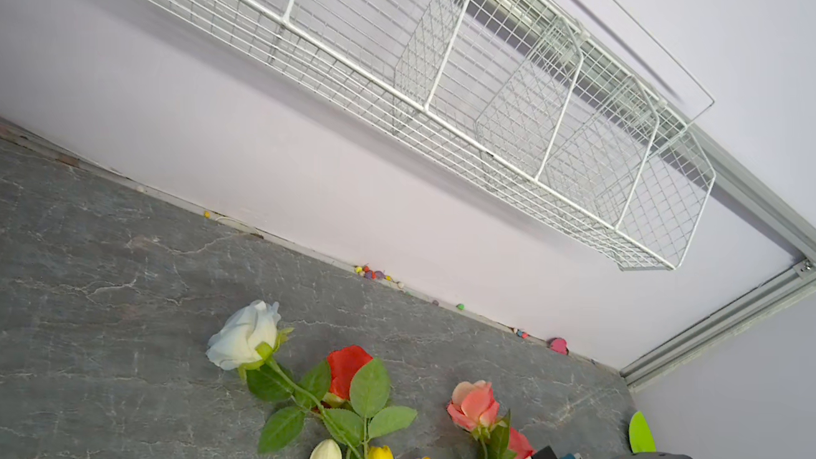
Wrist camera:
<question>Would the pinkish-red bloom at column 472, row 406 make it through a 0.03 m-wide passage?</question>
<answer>No</answer>
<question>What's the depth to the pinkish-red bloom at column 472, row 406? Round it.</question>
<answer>54 cm</answer>
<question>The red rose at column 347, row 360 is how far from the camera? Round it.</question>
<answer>47 cm</answer>
